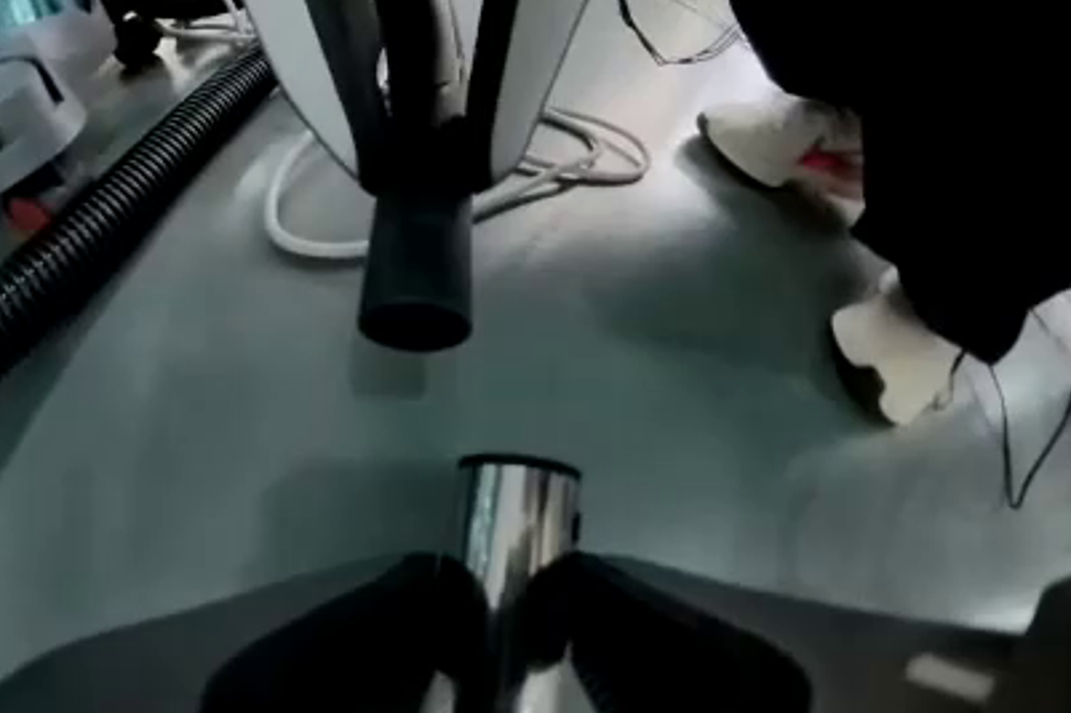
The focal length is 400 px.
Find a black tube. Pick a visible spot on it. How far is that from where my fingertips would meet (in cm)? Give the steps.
Where the fingertips would meet: pixel (520, 541), depth ~ 11.0 cm
Black tube: pixel (417, 249), depth ~ 10.2 cm
Ahead = object depth - fingertip depth = 10.2 - 11.0 = -0.8 cm
Right of the fingertips ~ -2.8 cm
Down from the fingertips ~ -8.1 cm
Total distance = sqrt(ahead**2 + right**2 + down**2) = sqrt((-0.8)**2 + (-2.8)**2 + (-8.1)**2) = 8.6 cm
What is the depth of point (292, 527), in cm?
13.2
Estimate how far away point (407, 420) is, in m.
0.161
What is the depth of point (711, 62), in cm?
53.9
